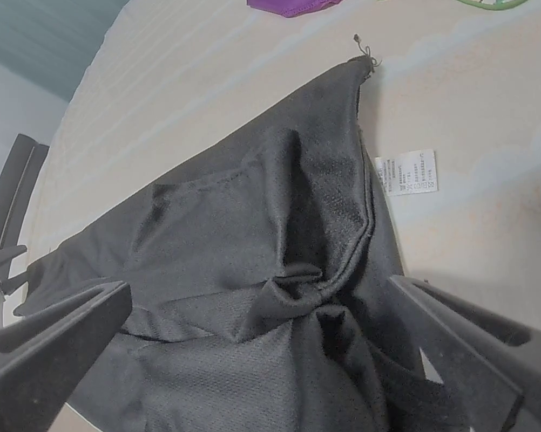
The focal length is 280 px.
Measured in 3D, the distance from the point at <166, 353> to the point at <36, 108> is 256.3 cm.
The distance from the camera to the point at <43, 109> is 176.2 cm.
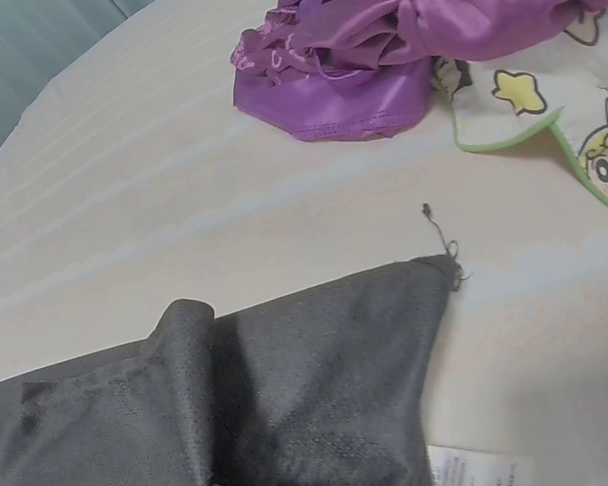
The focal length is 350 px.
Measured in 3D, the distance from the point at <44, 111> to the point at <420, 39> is 91.5 cm.
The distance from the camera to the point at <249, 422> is 9.9 cm.
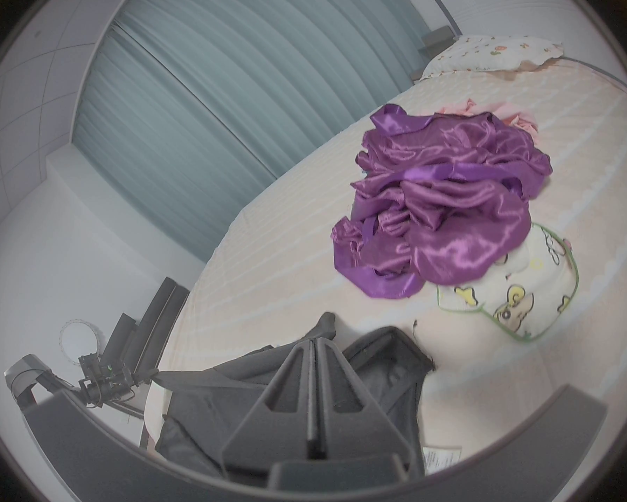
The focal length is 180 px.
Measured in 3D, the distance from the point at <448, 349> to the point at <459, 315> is 3.3 cm.
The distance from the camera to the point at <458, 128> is 16.9 cm.
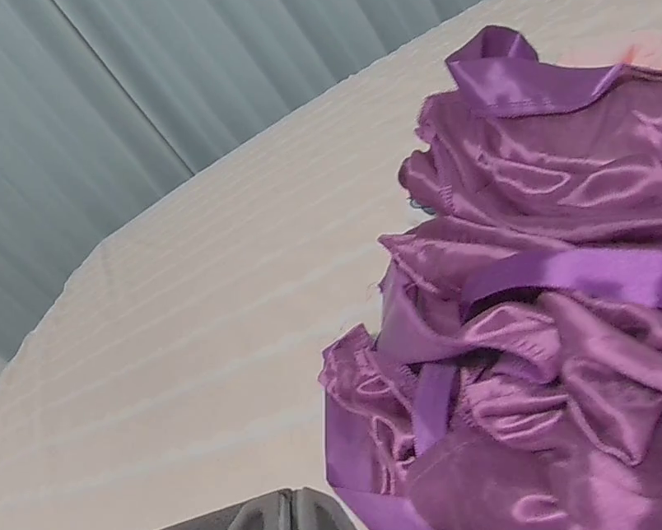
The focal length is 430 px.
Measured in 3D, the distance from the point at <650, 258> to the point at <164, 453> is 34.4 cm.
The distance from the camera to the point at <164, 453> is 31.4 cm.
